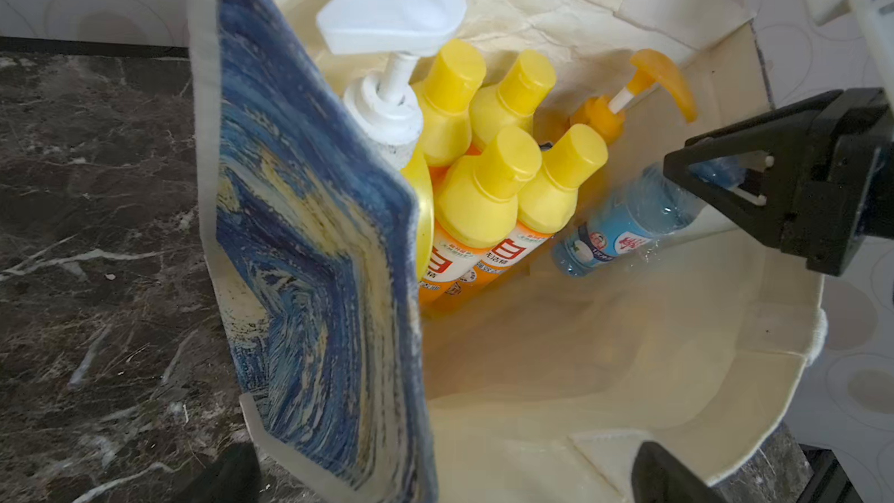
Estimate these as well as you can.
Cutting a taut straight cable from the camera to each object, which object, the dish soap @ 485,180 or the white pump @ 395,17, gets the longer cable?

The dish soap

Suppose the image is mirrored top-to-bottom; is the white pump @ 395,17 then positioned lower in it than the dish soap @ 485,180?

Yes

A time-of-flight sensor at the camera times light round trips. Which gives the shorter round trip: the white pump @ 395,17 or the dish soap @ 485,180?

The white pump

